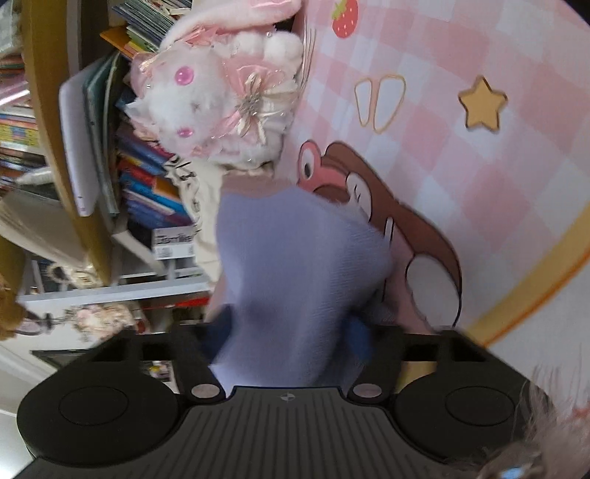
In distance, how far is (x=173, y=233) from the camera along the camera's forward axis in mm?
521

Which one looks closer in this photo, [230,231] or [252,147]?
[230,231]

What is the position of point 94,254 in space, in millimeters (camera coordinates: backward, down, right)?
(-447, 16, -376)

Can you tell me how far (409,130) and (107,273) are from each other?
61.6cm

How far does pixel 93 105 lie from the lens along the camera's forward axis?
0.250 metres

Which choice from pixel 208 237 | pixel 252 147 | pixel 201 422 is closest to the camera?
pixel 201 422

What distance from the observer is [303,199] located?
0.164m

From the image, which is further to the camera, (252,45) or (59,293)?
(59,293)

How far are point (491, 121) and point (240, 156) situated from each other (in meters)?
0.262

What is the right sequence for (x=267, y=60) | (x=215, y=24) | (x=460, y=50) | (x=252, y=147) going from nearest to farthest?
1. (x=460, y=50)
2. (x=215, y=24)
3. (x=267, y=60)
4. (x=252, y=147)

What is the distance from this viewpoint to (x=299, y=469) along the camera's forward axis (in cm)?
3.5

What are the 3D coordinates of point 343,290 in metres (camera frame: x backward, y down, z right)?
(-0.133, 0.022, 0.029)

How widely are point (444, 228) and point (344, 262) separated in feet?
0.184

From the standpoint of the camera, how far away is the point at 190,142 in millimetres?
256

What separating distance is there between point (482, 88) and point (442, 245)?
83 millimetres

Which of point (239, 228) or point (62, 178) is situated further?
point (62, 178)

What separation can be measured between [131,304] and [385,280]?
704 millimetres

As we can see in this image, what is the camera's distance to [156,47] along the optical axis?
26.5cm

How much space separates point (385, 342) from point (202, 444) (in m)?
0.061

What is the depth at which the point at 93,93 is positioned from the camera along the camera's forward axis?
0.237m

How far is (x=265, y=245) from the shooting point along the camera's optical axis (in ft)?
0.546

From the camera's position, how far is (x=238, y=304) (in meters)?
0.161

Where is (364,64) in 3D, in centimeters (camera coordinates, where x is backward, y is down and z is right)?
(-15.7, -12.8, 5.5)
